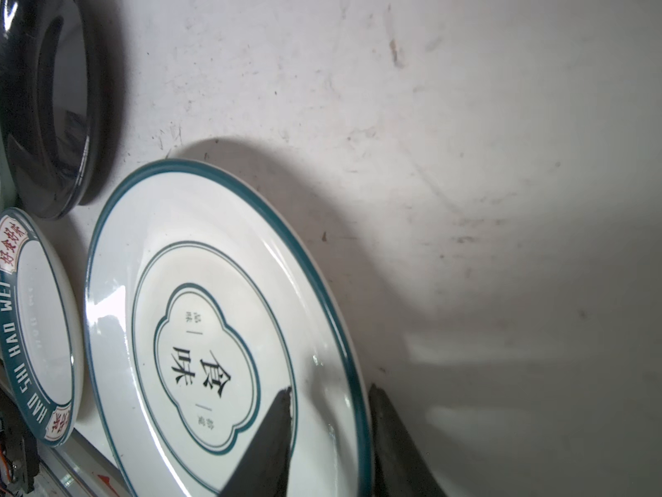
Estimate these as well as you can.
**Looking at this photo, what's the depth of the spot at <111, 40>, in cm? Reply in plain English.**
The camera sees the spot at <111, 40> at a depth of 15.4 centimeters.

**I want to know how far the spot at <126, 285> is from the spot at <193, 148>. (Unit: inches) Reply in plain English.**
The distance from the spot at <126, 285> to the spot at <193, 148> is 3.2 inches.

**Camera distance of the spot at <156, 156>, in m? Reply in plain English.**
The distance between the lens and the spot at <156, 156> is 0.146 meters.

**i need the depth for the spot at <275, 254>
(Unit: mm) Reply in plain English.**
The estimated depth of the spot at <275, 254> from the camera is 89 millimeters.

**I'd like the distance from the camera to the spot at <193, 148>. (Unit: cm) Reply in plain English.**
The camera is separated from the spot at <193, 148> by 13.2 centimeters.

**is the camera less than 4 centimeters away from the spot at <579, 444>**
no

